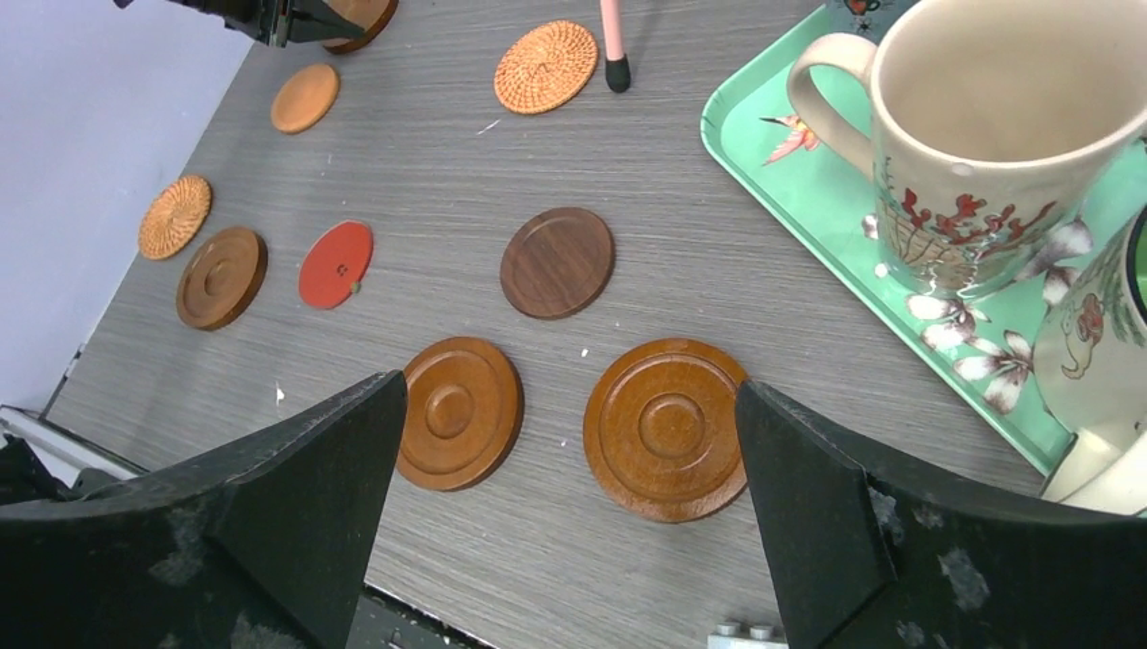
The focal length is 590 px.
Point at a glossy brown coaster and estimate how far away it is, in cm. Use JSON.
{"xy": [659, 426], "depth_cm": 35.3}
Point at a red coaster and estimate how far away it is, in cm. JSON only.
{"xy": [336, 262], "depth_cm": 52.2}
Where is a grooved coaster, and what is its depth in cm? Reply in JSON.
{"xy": [555, 273], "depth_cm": 42.3}
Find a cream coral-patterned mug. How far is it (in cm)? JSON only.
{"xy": [1005, 81], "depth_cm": 25.8}
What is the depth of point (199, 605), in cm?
7.0
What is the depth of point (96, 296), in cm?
70.4
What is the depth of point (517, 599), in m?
0.35
